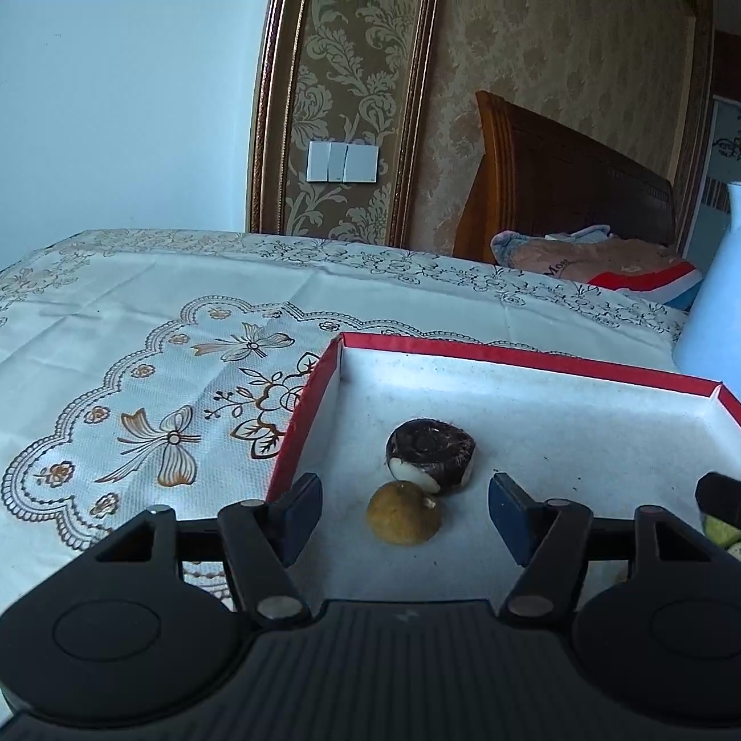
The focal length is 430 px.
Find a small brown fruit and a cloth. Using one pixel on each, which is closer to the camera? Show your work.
Small brown fruit: pixel (402, 513), depth ≈ 16.6 cm
Cloth: pixel (133, 369), depth ≈ 25.7 cm
Comparison: 16.6 < 25.7
Closer: small brown fruit
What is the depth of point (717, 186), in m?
2.502
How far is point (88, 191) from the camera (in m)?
0.627
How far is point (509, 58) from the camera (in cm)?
100.1
